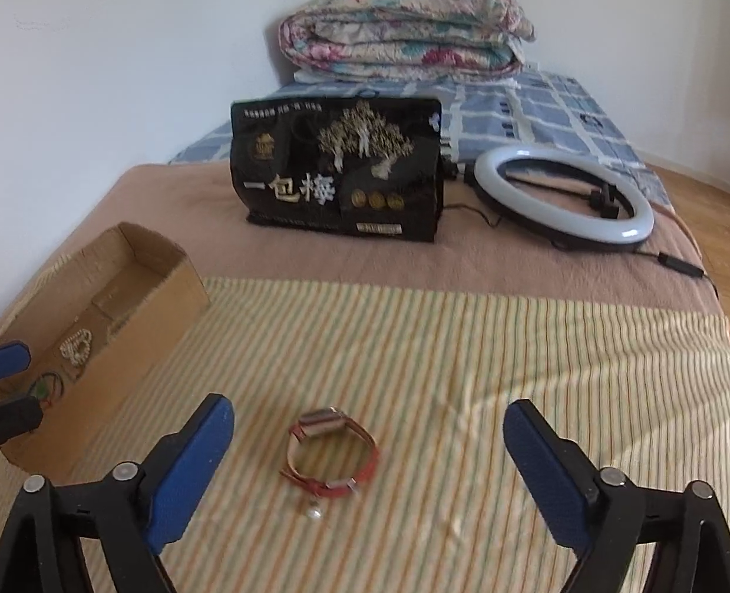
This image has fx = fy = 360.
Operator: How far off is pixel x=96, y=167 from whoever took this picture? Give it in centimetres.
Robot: Estimated at 52.6 cm.
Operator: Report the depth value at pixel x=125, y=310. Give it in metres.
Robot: Somewhere near 0.332 m.
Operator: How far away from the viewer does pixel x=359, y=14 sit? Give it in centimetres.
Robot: It's roughly 79.7 cm from the lens.
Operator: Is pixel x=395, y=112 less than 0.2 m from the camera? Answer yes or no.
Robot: no
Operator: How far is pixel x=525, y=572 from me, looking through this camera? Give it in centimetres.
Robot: About 15.6 cm from the camera.
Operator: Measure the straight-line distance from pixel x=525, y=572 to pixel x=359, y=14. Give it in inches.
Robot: Roughly 45.8 in.
